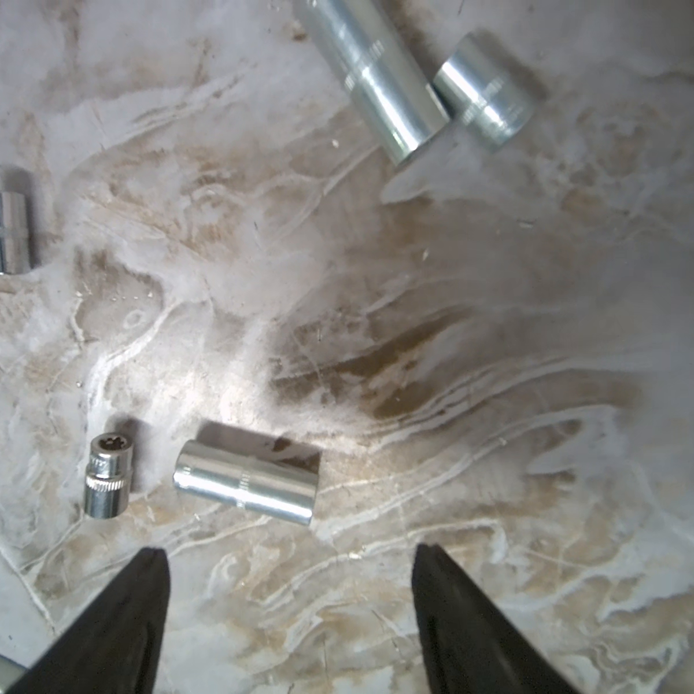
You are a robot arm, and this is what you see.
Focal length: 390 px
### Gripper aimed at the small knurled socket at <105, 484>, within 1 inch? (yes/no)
no

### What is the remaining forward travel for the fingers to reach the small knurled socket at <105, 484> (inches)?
roughly 1.5 inches

